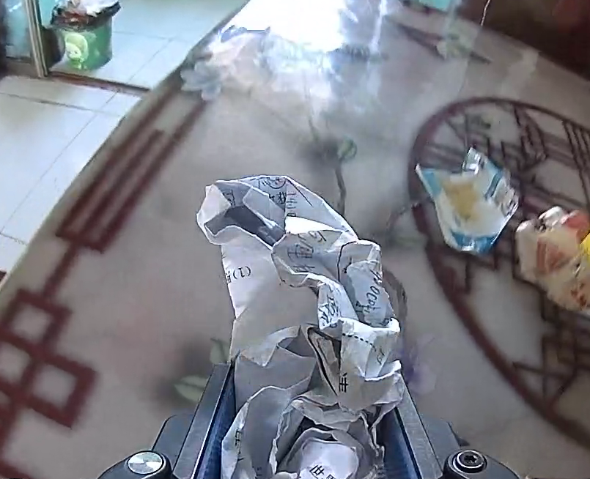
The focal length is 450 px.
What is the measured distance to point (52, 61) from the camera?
159.2 cm

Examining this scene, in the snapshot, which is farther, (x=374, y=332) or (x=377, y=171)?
(x=377, y=171)

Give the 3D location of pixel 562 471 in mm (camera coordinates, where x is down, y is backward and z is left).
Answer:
(146, -222, -170)

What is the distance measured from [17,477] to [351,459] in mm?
190

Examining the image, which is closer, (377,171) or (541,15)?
(377,171)

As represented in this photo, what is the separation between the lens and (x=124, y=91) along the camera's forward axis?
1561 mm

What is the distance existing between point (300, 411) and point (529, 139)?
0.452 meters

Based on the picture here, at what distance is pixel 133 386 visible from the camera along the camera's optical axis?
0.222 m

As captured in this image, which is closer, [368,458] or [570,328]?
[368,458]

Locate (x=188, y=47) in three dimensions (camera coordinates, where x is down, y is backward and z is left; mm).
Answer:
(-845, -1811, 466)

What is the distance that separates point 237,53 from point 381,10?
0.880 ft

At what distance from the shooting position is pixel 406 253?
0.309 meters

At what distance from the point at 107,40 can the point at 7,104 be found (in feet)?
1.565

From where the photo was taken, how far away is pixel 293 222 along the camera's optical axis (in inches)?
4.61

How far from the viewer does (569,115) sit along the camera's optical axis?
1.657ft

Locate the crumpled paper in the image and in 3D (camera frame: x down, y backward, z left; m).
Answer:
[311,361], at (0.029, -0.103, -0.004)

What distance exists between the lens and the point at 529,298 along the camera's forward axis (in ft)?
0.990

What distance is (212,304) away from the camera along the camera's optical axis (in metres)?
0.261
